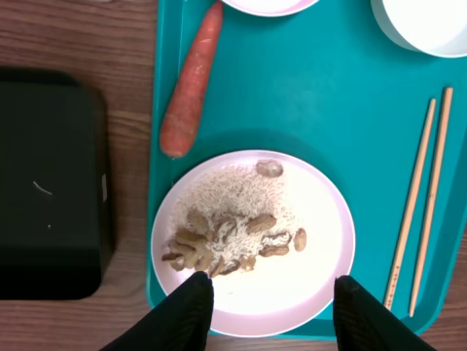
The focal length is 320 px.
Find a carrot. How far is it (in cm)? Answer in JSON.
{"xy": [181, 122], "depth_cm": 25.0}
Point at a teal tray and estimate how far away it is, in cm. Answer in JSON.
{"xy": [319, 93], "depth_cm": 28.1}
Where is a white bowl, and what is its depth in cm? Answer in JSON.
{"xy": [447, 28], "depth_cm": 26.6}
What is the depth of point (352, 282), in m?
0.087
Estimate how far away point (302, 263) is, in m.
0.311
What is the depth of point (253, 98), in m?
0.278
